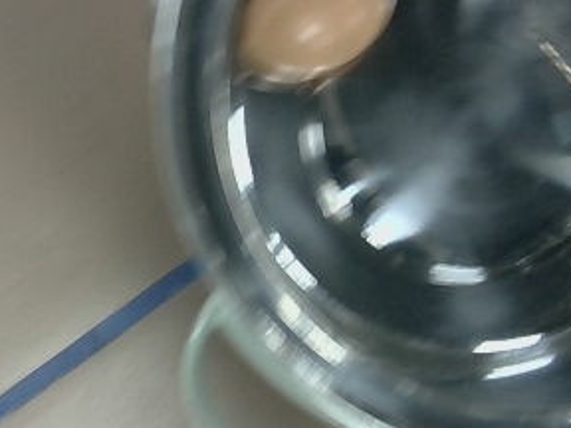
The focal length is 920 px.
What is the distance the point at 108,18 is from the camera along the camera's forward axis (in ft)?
1.345

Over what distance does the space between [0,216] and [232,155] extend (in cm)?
15.9

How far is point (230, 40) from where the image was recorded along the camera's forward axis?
0.990 feet

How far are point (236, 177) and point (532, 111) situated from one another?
15.4 cm

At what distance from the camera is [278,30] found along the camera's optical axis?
346mm

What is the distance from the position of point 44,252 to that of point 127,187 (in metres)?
0.049

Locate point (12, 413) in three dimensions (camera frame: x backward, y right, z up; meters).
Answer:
(-0.415, -0.127, -0.093)

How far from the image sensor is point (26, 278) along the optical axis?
0.412 metres

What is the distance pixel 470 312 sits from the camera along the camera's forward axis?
37.9 cm

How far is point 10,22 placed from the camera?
0.407 metres

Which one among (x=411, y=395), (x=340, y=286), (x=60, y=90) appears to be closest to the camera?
(x=411, y=395)

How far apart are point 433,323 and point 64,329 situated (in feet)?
0.547

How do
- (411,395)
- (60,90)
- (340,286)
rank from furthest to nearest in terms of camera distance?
(60,90) → (340,286) → (411,395)

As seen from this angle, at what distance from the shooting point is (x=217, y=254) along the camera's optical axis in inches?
11.40

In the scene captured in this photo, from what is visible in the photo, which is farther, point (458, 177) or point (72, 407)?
point (72, 407)

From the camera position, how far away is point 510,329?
371 mm

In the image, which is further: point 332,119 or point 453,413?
point 332,119

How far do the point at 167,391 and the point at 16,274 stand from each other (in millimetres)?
88

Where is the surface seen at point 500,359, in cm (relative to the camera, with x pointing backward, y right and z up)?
(-35.2, 8.2, -5.6)

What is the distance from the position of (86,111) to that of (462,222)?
0.172m

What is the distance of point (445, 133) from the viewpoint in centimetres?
39.0

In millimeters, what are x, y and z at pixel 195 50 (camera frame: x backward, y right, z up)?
(-291, -28, 51)

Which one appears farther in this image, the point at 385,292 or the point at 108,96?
the point at 108,96
